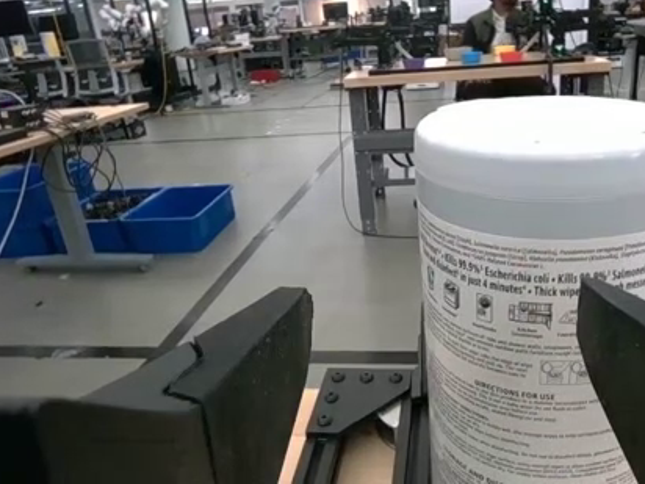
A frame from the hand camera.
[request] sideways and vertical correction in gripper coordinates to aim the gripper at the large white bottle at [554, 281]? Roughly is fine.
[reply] 44 millimeters to the right / 27 millimeters down
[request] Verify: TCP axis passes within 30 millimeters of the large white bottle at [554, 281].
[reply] no
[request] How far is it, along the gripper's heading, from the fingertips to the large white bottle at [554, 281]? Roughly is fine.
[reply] 56 millimeters
